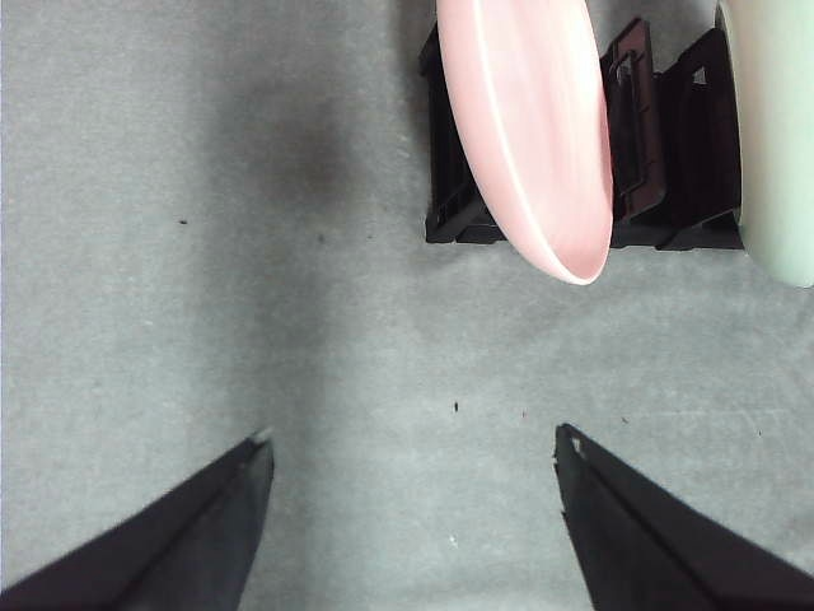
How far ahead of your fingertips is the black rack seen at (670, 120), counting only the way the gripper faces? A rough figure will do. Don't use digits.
Two hundred eighty-two millimetres.

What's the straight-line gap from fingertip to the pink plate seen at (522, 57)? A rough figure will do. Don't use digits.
Two hundred fifty-seven millimetres.

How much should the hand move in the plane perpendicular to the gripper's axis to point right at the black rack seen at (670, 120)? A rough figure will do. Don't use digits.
Right by one hundred sixty-one millimetres, up by fifty-two millimetres.

